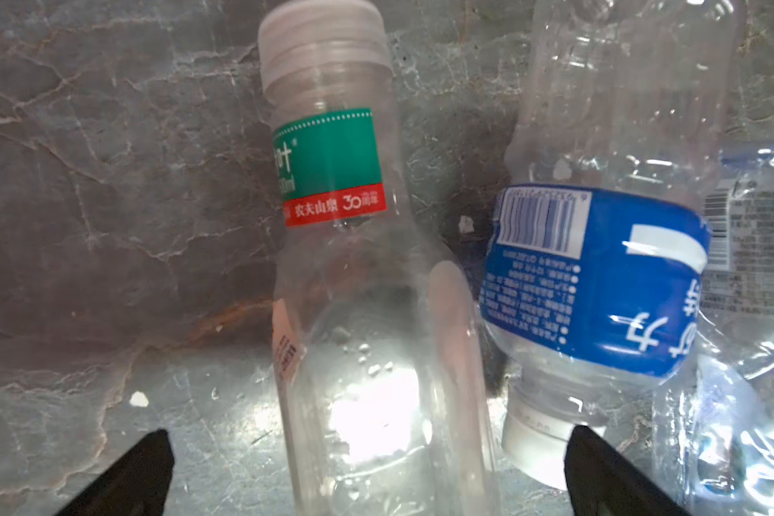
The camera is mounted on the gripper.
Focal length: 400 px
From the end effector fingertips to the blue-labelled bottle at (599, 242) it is 82 millimeters.
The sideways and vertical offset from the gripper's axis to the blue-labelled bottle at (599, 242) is 66 millimeters right and 32 millimeters up.
